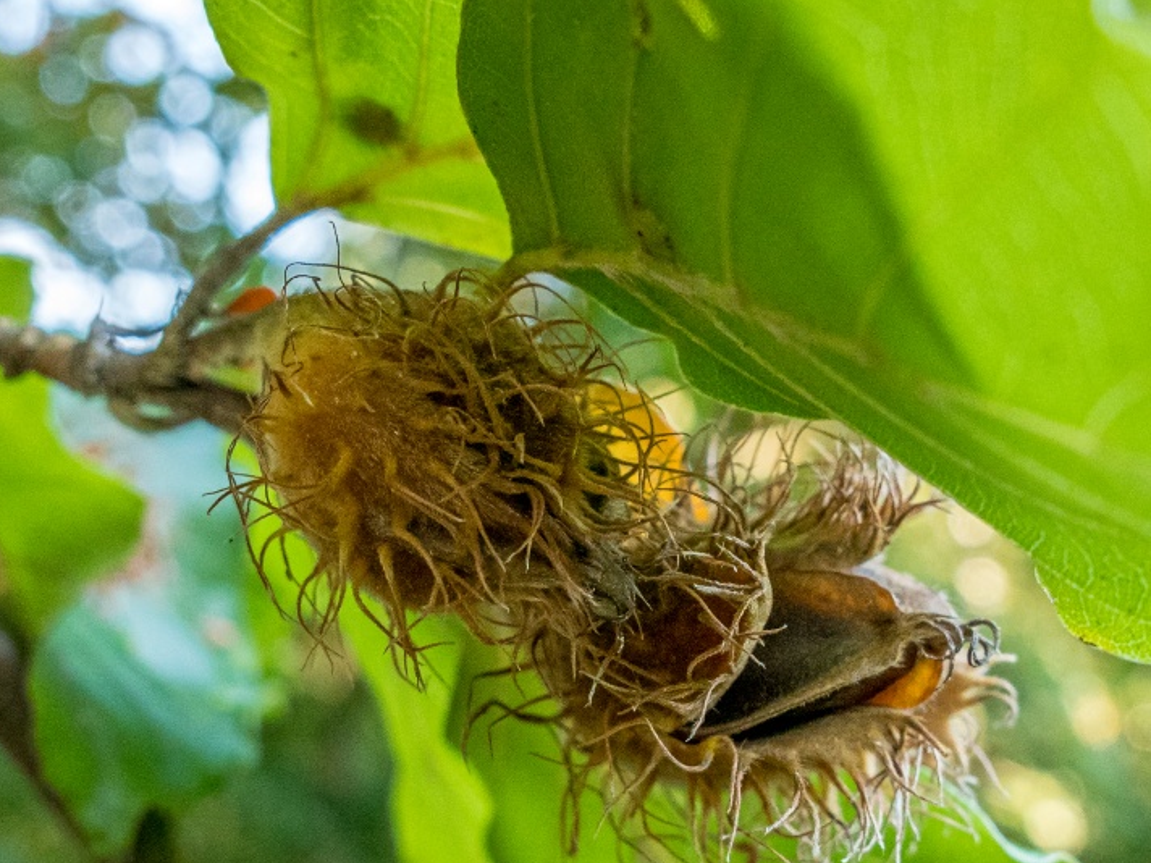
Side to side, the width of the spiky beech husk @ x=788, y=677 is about 24 millimetres.
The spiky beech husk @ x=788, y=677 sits 95 millimetres from the camera.
